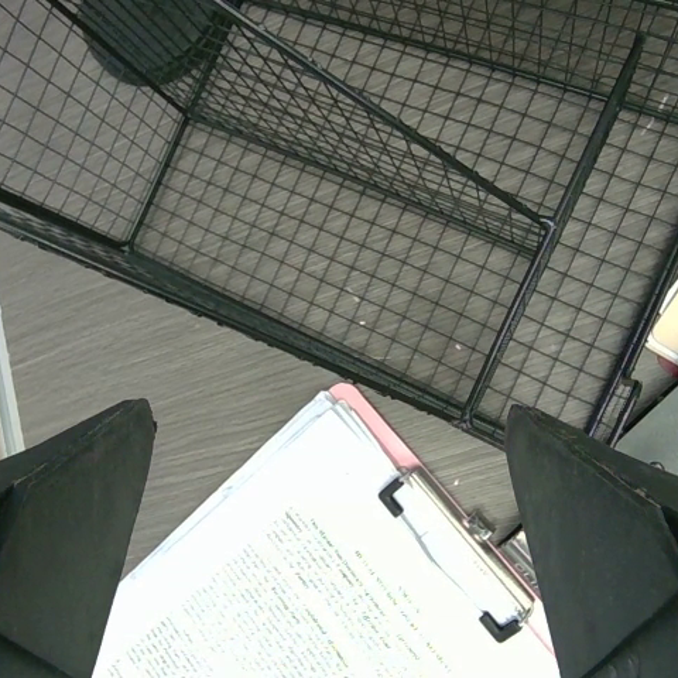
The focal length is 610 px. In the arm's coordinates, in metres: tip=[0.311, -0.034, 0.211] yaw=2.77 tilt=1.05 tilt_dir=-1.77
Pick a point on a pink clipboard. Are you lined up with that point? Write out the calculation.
Pink clipboard: at (406, 452)
Spot straight below the gripper: (429, 426)
Gap right in the image ≈ -0.014 m
Gap up in the image ≈ -0.014 m
Image right, in the arm's axes = (cos(yaw), sin(yaw)) = (cos(2.77), sin(2.77)) = (-0.932, 0.363)
Image up, in the arm's axes = (-sin(yaw), cos(yaw)) = (-0.363, -0.932)
Move = gap right * image right + gap up * image up = -0.014 * (-0.932, 0.363) + (-0.014) * (-0.363, -0.932) = (0.018, 0.008) m
Goal = tip + move = (0.311, -0.034) + (0.018, 0.008) = (0.329, -0.026) m
Length of the move = sqrt(0.018^2 + 0.008^2) = 0.01970 m
Lined up (within 0.02 m)? 0.01970 < 0.02, so yes
